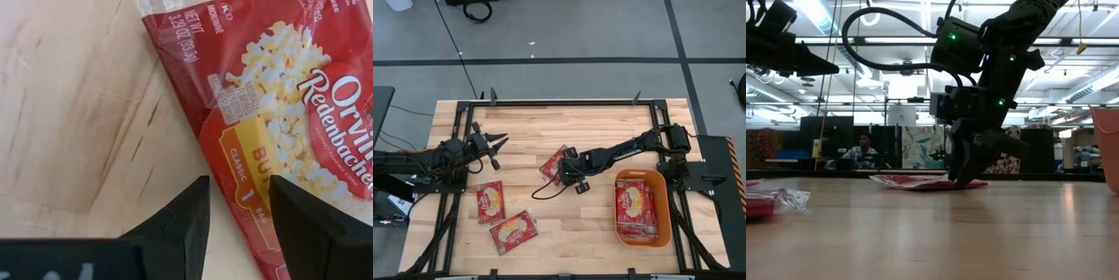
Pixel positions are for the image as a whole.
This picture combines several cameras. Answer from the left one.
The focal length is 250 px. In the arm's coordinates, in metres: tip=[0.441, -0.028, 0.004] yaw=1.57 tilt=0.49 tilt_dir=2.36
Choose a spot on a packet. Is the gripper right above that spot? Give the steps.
Packet: pixel (306, 109)
Where the gripper would land: (243, 183)
Gap right in the picture ≈ 0.028 m
Gap up in the picture ≈ 0.033 m
Picture right, in the arm's axes = (cos(yaw), sin(yaw)) = (cos(1.57), sin(1.57)) = (0.001, 1.000)
Picture up, in the arm's axes = (-sin(yaw), cos(yaw)) = (-1.000, 0.001)
Move = gap right * picture right + gap up * picture up = 0.028 * (0.001, 1.000) + 0.033 * (-1.000, 0.001) = (-0.033, 0.028) m
Goal = tip + move = (0.441, -0.028) + (-0.033, 0.028) = (0.408, 0.000) m
Distance to move = sqrt((-0.033)^2 + 0.028^2) = 0.043 m
Lined up (within 0.02 m)? 0.043 >= 0.02, so no
